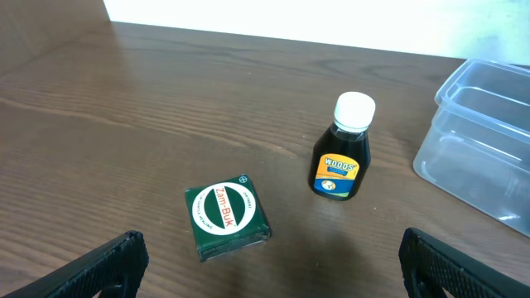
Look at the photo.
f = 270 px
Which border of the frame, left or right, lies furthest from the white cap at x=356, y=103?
left
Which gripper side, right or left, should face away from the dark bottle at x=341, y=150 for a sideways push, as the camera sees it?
left
